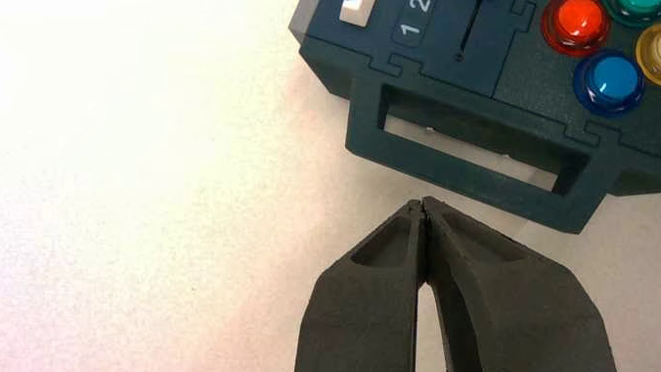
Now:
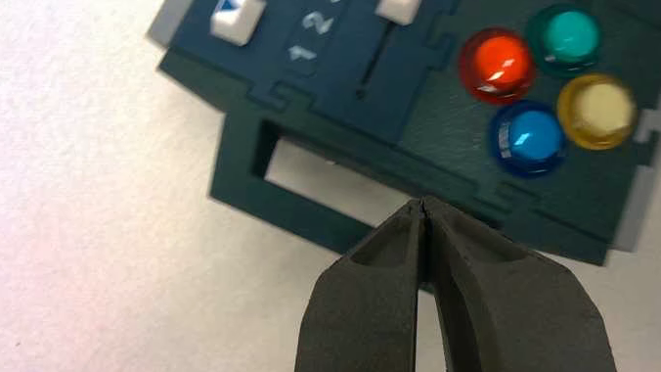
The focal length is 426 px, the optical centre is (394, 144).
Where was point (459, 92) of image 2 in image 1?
[543, 48]
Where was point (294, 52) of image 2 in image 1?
[404, 28]
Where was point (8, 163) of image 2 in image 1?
[173, 149]
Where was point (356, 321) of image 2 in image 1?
on the gripper
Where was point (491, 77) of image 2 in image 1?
[570, 33]
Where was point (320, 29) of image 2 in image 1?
[422, 8]
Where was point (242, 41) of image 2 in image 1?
[364, 23]
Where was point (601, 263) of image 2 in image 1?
out of view
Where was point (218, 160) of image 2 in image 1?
[351, 118]
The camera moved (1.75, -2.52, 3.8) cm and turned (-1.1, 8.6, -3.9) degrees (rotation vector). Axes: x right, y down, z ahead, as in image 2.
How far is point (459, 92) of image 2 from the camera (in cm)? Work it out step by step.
Same point in image 1: (543, 48)
Lens distortion: small
Without the rotation = (543, 48) rotated by (1.1, -8.6, 3.9) degrees = (481, 51)
Disparity in y = 51 - 92 = -41 px
Pixels from centre = 51 - 144 = -93 px
Depth = (focal length * move down - pixels from centre * move ahead) / disparity = (426 * (-2.52) - (-93) * 3.8) / (-41) = (-1073.52 - (-353.4)) / (-41) = -720.12 / (-41) = 17.6 cm
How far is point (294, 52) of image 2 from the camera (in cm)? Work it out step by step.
Same point in image 1: (404, 28)
Lens distortion: small
Without the rotation = (404, 28) rotated by (1.1, -8.6, 3.9) degrees = (348, 17)
Disparity in x = 348 - 294 = 54 px
Pixels from centre = 348 - 394 = -46 px
Depth = (focal length * move right - pixels from centre * move ahead) / disparity = (426 * 1.75 - (-46) * 3.8) / 54 = (745.5 - (-174.8)) / 54 = 920.3 / 54 = 17.0 cm
